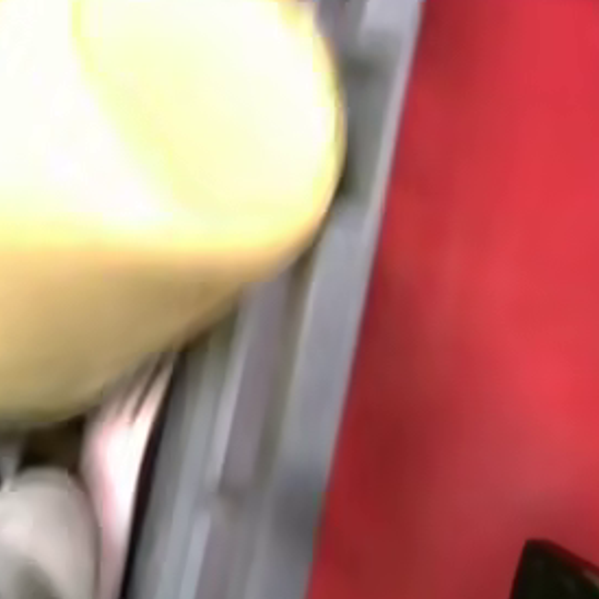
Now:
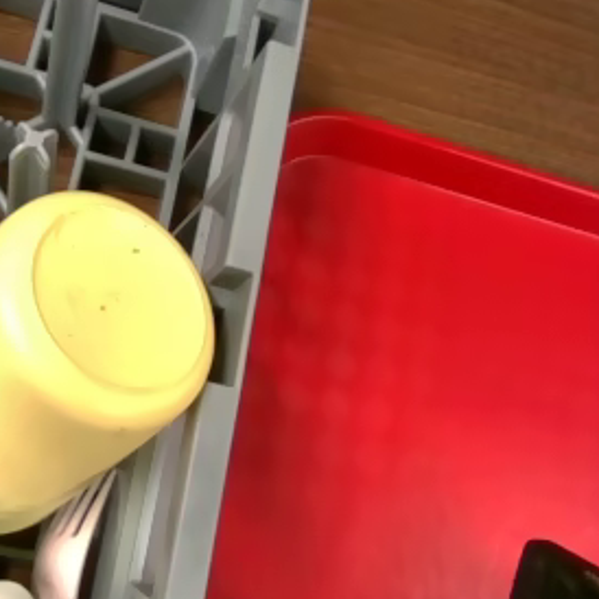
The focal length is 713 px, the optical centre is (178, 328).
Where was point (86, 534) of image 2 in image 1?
[145, 421]
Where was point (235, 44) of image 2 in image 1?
out of view
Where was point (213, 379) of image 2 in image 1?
[336, 211]
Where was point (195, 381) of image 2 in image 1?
[320, 208]
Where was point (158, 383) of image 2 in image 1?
[265, 208]
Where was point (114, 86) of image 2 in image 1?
out of view
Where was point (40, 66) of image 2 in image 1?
out of view
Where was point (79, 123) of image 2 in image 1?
out of view
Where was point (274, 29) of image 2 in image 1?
out of view
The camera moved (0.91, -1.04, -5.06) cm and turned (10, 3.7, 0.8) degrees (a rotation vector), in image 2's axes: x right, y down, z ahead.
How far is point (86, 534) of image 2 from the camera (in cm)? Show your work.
Match in image 1: (145, 421)
Lens distortion: small
Without the rotation = (145, 421) rotated by (-10, -3.7, -0.8) degrees = (99, 554)
Disparity in y = 554 − 534 = 20 px
Pixels from centre = 554 − 328 = 226 px
Depth = (focal length × move down − pixels from centre × move ahead) / disparity = (713 × (-1.04) − 226 × (-5.06)) / 20 = (-741.52 − (-1143.56)) / 20 = 402.04 / 20 = 20.1 cm
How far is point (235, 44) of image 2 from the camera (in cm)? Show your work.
Match in image 1: out of view, so can't triangulate
Depth ≈ 23.1 cm
